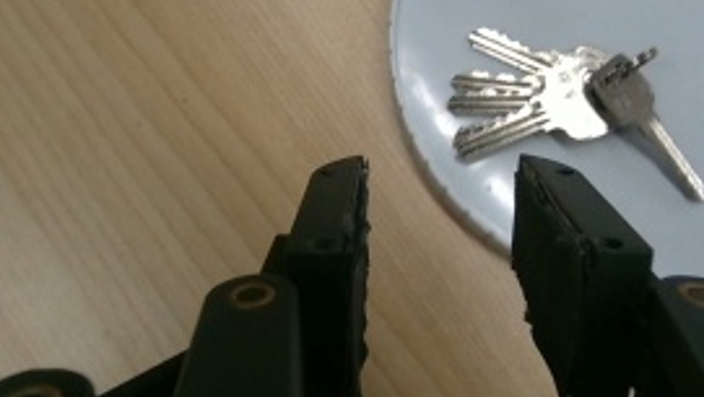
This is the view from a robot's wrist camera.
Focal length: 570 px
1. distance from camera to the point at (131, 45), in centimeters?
It's roughly 21.3 centimeters from the lens.
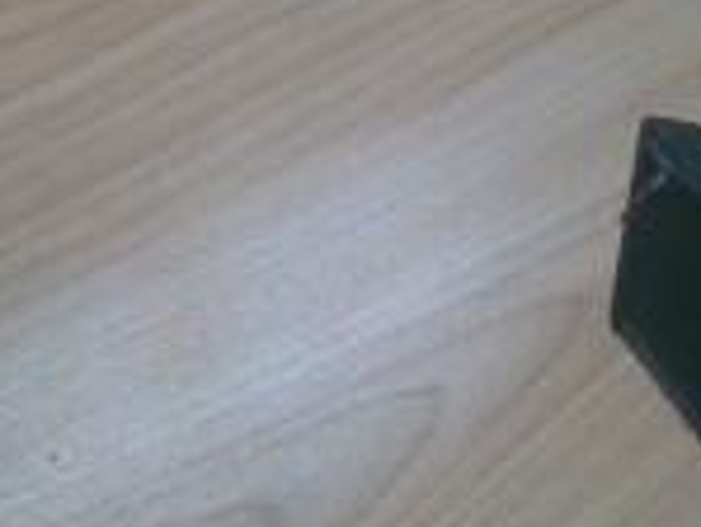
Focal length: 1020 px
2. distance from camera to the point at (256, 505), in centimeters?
It's roughly 17.4 centimeters from the lens.
